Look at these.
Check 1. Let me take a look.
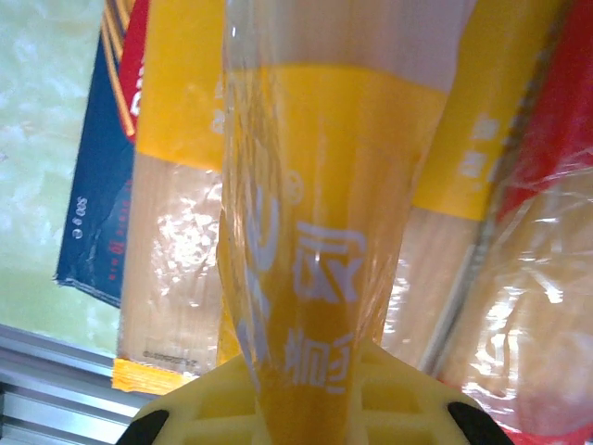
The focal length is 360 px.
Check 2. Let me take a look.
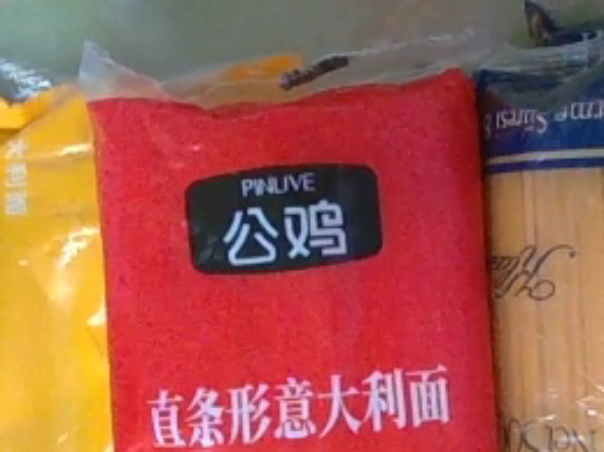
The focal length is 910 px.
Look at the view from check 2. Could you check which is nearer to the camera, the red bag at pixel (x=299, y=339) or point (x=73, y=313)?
The red bag at pixel (x=299, y=339).
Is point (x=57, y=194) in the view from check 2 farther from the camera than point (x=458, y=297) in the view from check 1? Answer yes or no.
Yes.
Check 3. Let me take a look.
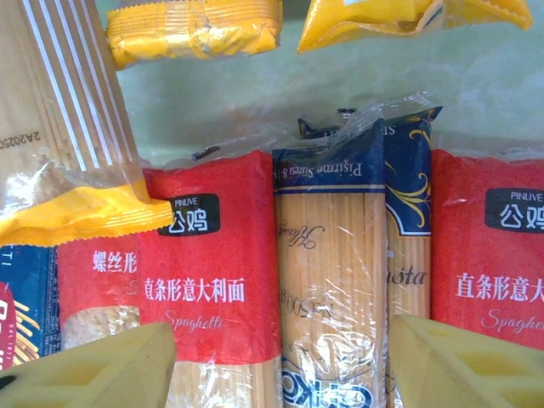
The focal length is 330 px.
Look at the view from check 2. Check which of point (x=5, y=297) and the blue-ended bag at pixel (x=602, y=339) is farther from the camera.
Point (x=5, y=297).
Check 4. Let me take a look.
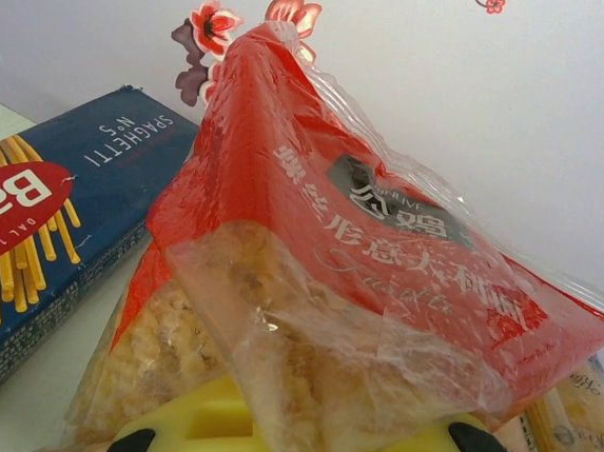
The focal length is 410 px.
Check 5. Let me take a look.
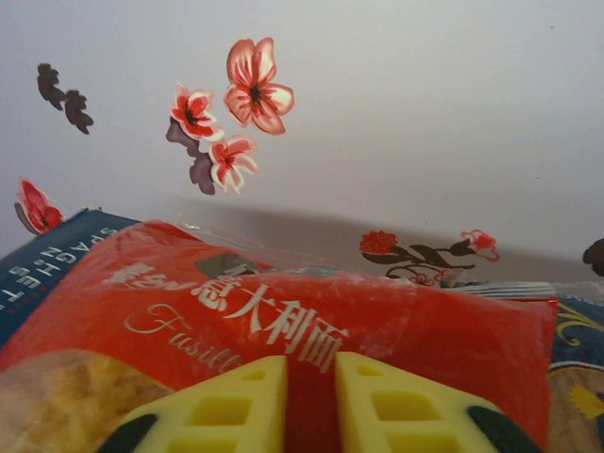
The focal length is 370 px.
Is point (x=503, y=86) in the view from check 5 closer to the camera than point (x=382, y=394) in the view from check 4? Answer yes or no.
No.
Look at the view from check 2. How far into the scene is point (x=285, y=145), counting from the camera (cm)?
19.5 centimetres.
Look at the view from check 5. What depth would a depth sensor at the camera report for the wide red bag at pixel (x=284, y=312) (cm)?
10.2 centimetres.
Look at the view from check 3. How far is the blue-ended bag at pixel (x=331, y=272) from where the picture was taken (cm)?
15.9 centimetres.
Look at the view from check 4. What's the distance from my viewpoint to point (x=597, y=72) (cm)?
29.4 centimetres.
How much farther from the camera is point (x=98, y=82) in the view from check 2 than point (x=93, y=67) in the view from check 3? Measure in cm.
6.0 centimetres.
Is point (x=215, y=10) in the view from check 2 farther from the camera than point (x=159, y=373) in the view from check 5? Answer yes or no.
Yes.
